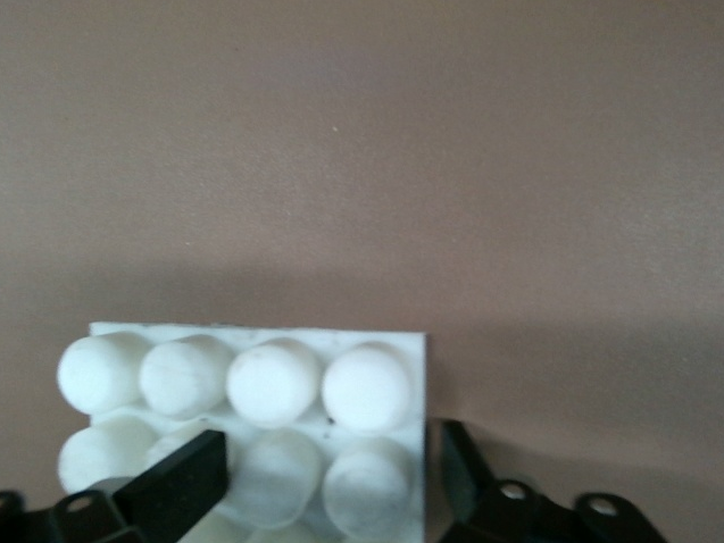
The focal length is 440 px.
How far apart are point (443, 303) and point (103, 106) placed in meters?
0.15

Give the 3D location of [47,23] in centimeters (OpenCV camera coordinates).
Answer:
(-12.6, -9.9, 17.6)

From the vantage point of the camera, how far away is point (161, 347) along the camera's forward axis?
5.70 inches

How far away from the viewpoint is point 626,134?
0.14 m

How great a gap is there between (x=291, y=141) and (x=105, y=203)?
3.13 inches

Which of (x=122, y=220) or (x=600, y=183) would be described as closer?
(x=600, y=183)

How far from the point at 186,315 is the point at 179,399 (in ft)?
0.11

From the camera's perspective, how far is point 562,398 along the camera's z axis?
5.49 inches

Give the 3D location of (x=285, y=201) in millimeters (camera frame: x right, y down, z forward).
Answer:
(-27, -25, 157)

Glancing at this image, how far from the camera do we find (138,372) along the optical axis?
0.505 ft

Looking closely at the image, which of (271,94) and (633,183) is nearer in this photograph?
(633,183)

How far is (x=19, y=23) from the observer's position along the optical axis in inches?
7.02

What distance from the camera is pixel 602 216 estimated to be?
13.7 centimetres

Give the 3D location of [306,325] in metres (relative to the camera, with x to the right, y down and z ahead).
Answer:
(-0.020, 0.019, 0.157)

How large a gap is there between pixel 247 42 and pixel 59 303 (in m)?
0.13

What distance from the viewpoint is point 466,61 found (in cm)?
14.4

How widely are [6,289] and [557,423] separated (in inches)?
8.57

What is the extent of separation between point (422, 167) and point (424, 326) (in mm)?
53

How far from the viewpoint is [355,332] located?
15.0cm

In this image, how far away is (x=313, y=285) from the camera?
0.16m

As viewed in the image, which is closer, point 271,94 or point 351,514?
point 351,514
